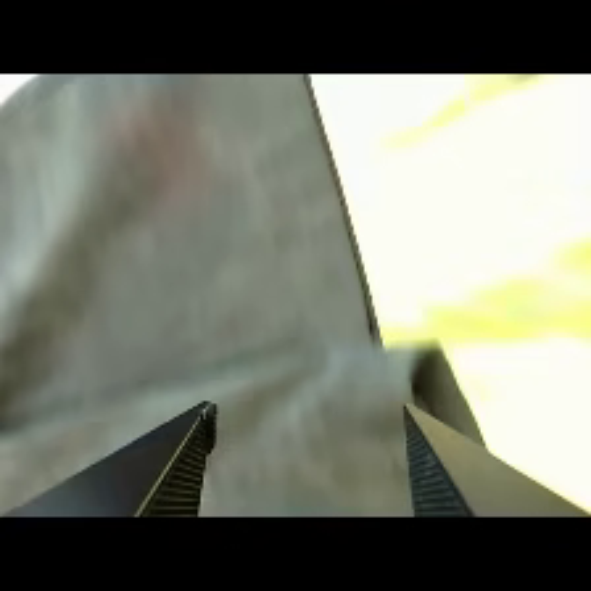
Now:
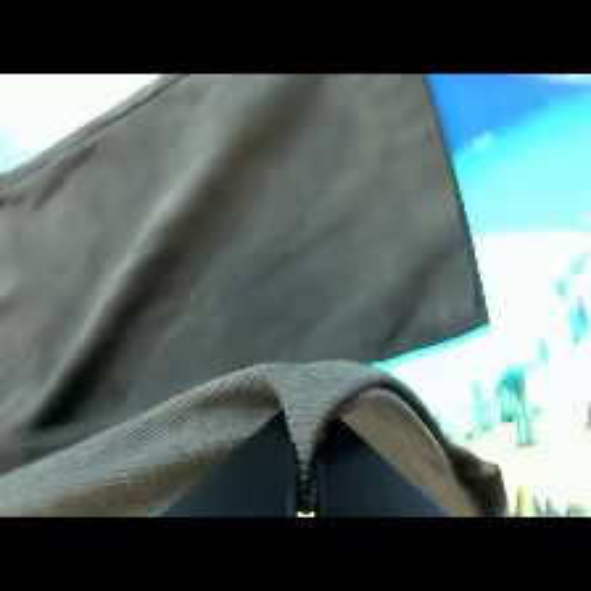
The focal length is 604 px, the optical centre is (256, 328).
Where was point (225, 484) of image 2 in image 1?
on the gripper
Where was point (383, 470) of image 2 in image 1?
on the gripper
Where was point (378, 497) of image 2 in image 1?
on the gripper
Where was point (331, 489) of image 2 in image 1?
on the gripper
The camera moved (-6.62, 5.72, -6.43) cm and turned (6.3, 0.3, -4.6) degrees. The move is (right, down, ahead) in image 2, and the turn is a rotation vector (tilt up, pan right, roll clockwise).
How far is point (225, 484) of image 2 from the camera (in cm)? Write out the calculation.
Match in image 1: it moves with the camera, so can't triangulate
Depth by eye: about 11.2 cm
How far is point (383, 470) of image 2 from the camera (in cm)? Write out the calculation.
Match in image 1: it moves with the camera, so can't triangulate
Depth by eye: about 12.0 cm
